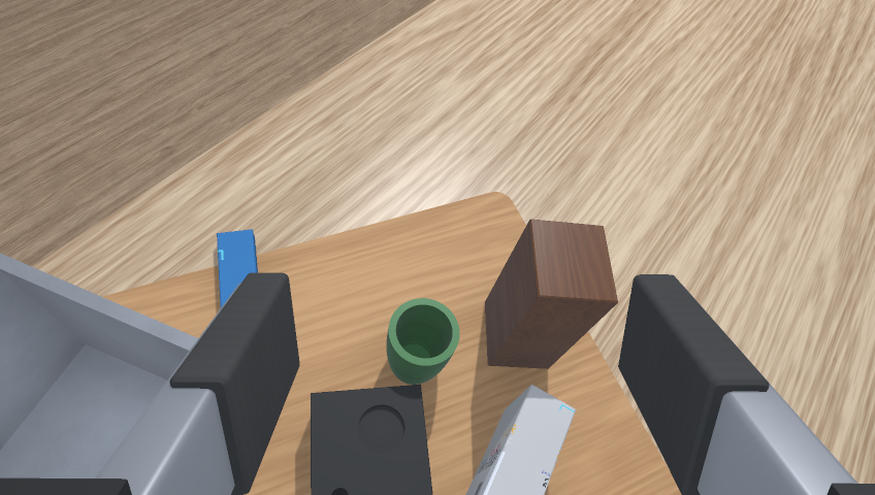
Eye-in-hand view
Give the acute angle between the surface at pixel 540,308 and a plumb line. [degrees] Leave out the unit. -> 0
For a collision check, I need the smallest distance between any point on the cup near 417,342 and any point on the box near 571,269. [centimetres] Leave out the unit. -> 3
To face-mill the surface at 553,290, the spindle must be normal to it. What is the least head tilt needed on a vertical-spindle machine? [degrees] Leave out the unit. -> 0
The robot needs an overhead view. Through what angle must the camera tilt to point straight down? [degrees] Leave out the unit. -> 32
